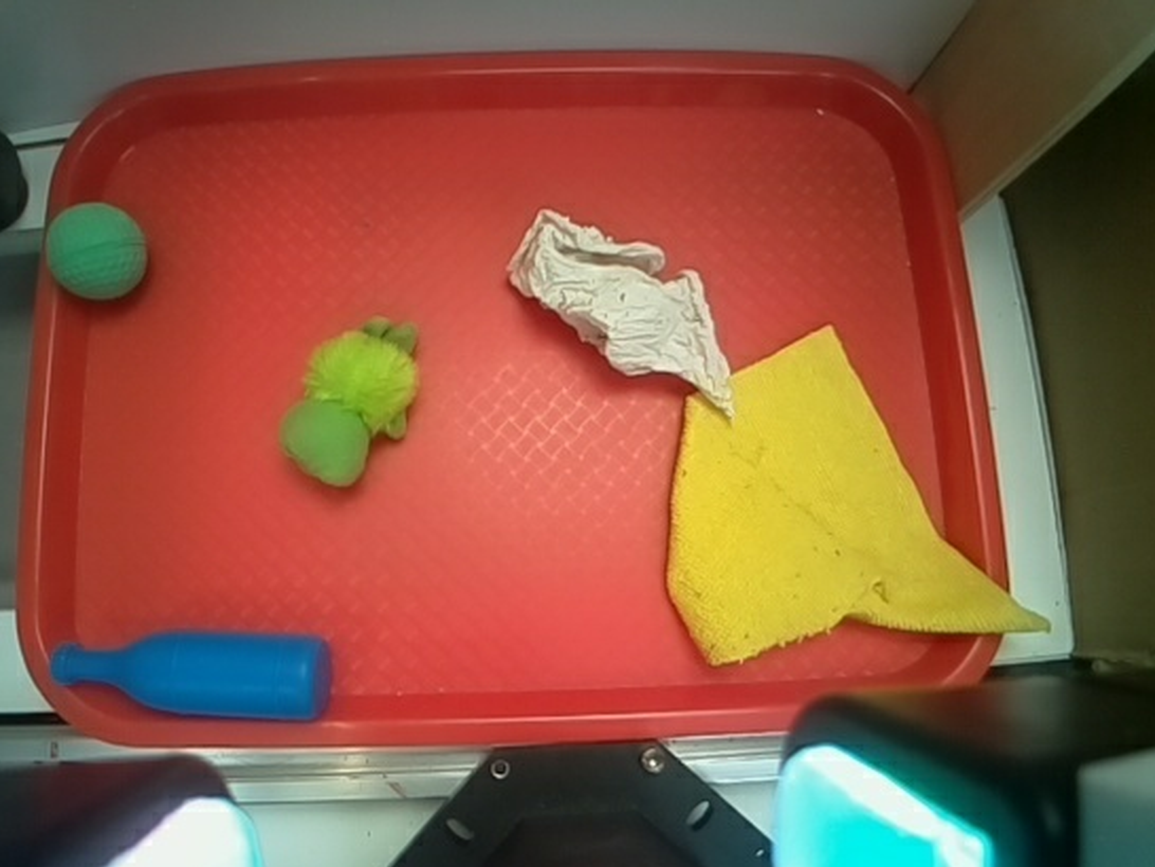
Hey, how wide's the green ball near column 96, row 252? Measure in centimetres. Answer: 4.0 centimetres
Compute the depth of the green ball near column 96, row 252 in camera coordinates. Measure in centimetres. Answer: 27.1 centimetres
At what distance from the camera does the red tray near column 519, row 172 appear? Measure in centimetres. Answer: 30.0 centimetres
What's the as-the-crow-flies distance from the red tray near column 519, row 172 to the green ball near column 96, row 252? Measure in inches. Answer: 7.0 inches
